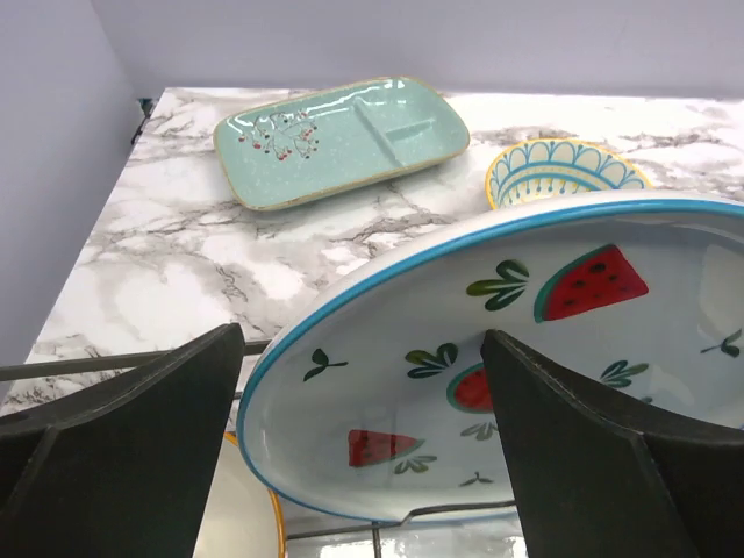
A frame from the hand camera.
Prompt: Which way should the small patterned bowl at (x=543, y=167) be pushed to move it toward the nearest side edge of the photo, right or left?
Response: Right

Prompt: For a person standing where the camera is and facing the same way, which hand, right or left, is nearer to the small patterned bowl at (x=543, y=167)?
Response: Right

